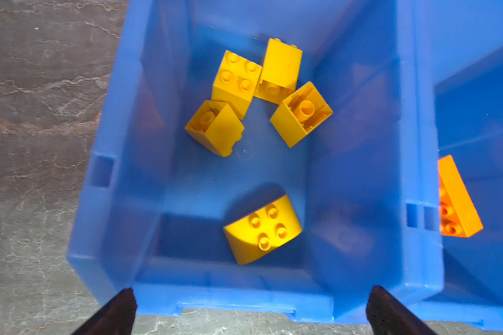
<question>In a Cartesian frame with y pointing up over the image, would subtracting the y of the yellow brick at pixel [238, 73] from the y of the orange lego at pixel [460, 219] give a positive or negative number?</question>
<answer>negative</answer>
<question>Pushing the yellow brick at pixel [238, 73] in a straight line until it touches the orange lego at pixel [460, 219]: which way does the yellow brick at pixel [238, 73] travel in the camera's view, left or right?</question>
<answer>right</answer>
<question>If I'm looking into the lens and want the orange lego at pixel [460, 219] moved next to the yellow lego at pixel [255, 235], do I move it to my right or left?</question>
<answer>right</answer>
<question>If the photo is revealed on screen with an upward wipe, which of the orange lego at pixel [460, 219] or the yellow brick at pixel [238, 73] shows up first?</question>
<answer>the orange lego</answer>
